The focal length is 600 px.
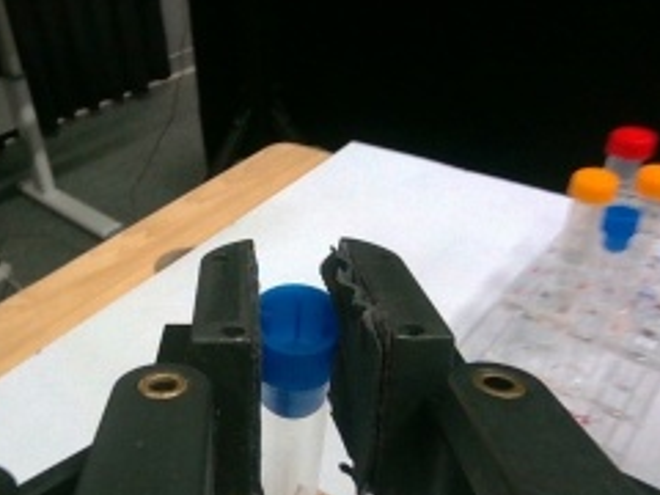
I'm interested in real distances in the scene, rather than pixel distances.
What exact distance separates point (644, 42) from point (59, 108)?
1948 mm

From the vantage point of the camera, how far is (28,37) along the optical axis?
1.977 metres

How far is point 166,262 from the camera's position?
0.498 meters

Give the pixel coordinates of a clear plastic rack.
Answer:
[622,317]

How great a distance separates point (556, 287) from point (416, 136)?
946 mm

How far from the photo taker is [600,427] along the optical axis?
0.328m

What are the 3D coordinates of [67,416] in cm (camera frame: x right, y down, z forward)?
(-15.5, 10.0, 33.1)

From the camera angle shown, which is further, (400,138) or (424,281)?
(400,138)

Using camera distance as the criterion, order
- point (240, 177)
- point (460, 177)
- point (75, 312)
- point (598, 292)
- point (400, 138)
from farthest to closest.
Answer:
point (400, 138), point (240, 177), point (460, 177), point (75, 312), point (598, 292)

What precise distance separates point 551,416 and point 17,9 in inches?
90.09

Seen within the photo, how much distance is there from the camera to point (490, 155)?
44.55 inches

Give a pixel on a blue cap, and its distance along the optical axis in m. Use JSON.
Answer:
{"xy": [295, 336], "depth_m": 0.087}

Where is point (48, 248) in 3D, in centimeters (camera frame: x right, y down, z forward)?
(-76.8, 0.2, 153.8)

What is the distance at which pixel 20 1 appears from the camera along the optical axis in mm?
1910

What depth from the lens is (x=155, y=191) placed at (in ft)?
5.946

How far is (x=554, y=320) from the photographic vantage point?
314mm

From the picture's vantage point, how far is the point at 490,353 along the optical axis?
387mm

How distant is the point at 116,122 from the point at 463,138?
5.196 feet

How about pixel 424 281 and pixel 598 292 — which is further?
pixel 424 281
